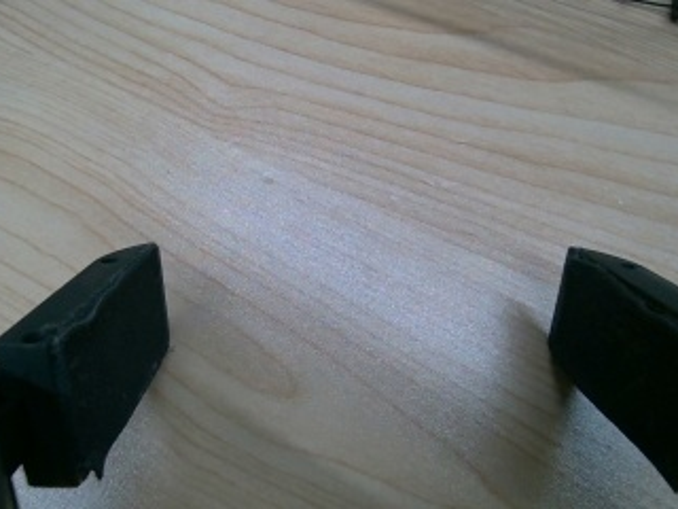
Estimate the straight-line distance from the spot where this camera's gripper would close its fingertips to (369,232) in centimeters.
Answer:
1.2

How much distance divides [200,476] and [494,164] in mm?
101

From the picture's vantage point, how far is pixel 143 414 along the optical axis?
9.2 centimetres

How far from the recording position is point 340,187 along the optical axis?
0.388ft

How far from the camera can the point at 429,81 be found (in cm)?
13.6

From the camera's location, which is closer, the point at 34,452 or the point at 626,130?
the point at 34,452

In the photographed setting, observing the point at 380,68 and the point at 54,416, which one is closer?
the point at 54,416

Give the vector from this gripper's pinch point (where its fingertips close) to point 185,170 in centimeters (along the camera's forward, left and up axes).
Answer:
(0.6, 4.4, 2.8)

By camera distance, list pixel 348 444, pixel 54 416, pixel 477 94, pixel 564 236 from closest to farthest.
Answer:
pixel 54 416
pixel 348 444
pixel 564 236
pixel 477 94

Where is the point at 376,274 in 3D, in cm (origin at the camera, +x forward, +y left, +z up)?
(10.8, -0.8, -0.5)

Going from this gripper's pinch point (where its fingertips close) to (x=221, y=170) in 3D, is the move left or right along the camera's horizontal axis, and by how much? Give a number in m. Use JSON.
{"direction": "left", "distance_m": 0.035}

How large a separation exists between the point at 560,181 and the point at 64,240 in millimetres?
126

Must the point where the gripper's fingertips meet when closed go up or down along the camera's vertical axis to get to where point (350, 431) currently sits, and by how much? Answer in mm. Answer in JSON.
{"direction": "down", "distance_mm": 29}

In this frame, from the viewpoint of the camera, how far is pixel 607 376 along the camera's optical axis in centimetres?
7.6

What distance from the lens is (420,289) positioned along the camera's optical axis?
0.350ft

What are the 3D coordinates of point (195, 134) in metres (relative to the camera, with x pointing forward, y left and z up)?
(0.124, 0.039, 0.033)

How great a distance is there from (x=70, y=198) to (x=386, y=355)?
87 mm

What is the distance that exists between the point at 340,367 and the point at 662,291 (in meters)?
0.058

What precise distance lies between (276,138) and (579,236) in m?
0.081

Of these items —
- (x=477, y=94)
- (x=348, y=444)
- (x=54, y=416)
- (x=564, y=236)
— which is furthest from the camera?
(x=477, y=94)

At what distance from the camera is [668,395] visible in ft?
0.212

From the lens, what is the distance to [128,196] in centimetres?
11.5

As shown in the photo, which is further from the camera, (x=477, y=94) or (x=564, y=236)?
(x=477, y=94)

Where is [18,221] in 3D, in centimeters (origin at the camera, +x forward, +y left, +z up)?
(11.0, 8.0, 0.8)

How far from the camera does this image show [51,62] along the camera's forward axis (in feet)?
0.442

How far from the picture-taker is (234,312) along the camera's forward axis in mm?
102

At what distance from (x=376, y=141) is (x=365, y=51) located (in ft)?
0.113
